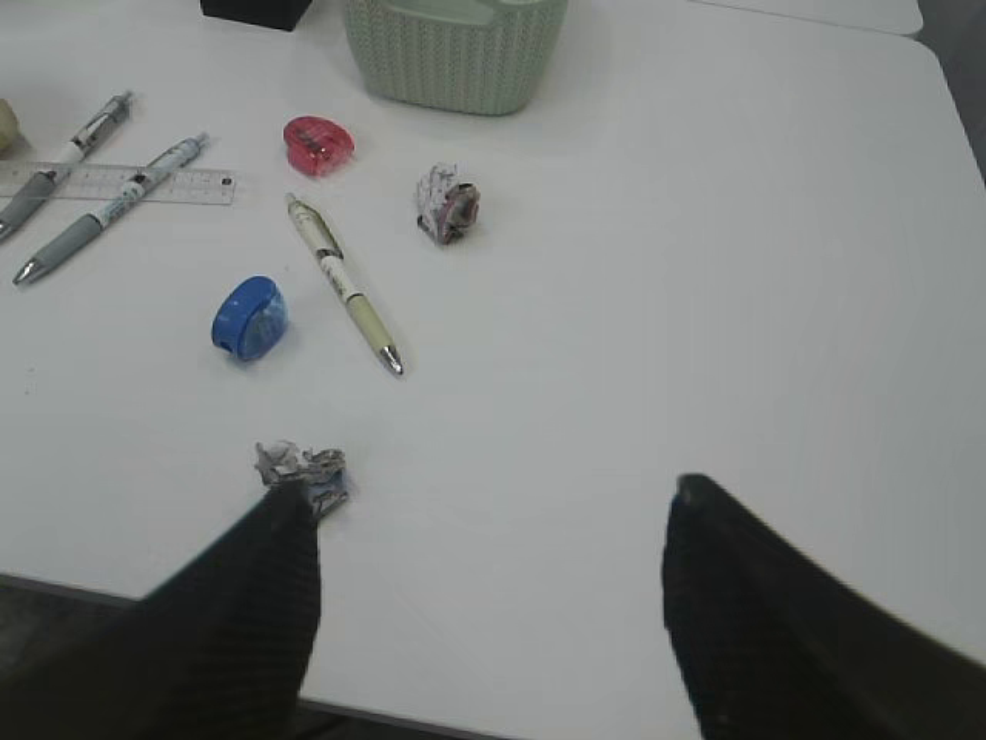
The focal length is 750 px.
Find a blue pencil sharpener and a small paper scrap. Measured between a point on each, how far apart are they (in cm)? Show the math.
Blue pencil sharpener: pixel (251, 319), depth ≈ 37.1 cm
Small paper scrap: pixel (447, 201), depth ≈ 43.9 cm
Difference across the image ≈ 11.6 cm
Depth difference = 43.9 - 37.1 = 6.8 cm
Total distance = √(difference across the image² + depth difference²) = √(11.6² + 6.8²) = 13.4 cm
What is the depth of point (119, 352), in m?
0.391
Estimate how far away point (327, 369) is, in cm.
39.4
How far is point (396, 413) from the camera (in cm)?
38.1
